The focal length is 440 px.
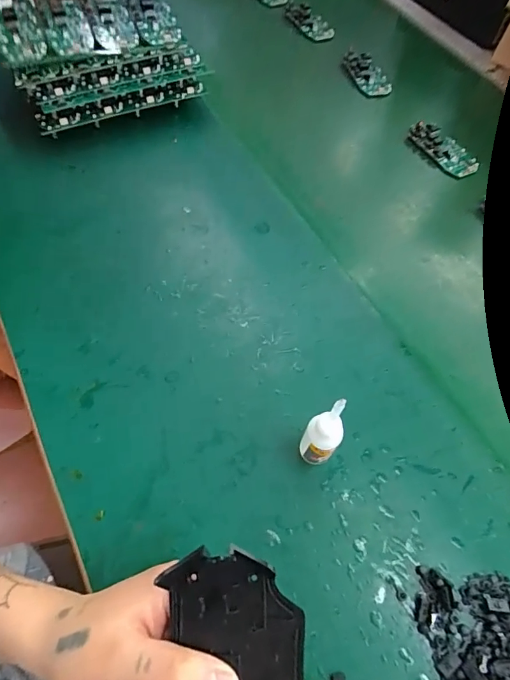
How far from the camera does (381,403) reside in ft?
1.173

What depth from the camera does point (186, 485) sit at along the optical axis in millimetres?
317

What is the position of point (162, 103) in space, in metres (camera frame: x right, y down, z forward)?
(-0.105, -0.270, 0.498)

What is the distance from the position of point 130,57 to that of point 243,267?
0.893 feet

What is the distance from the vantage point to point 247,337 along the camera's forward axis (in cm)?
37.9

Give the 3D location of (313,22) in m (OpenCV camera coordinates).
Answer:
(0.088, -0.479, 0.656)

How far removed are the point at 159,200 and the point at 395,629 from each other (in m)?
0.425

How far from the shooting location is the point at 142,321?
38.5 centimetres

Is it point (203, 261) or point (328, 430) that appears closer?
point (328, 430)

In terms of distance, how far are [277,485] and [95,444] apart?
14.0 centimetres

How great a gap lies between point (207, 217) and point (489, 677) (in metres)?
0.420

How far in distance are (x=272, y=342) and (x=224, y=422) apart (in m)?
0.083

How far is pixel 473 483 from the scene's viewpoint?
32.6 cm

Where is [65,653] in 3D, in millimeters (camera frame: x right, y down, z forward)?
(-93, 153, 213)

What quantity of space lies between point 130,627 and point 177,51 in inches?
21.25

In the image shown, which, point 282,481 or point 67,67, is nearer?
point 282,481

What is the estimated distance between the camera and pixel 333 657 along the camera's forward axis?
0.884 feet

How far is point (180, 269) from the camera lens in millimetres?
410

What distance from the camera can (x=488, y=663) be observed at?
0.266m

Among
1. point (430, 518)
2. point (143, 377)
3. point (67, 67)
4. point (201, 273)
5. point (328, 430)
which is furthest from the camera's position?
point (67, 67)

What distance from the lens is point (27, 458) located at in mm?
1070

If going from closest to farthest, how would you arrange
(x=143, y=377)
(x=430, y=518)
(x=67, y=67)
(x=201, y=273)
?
(x=430, y=518) → (x=143, y=377) → (x=201, y=273) → (x=67, y=67)

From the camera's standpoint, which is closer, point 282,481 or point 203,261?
point 282,481
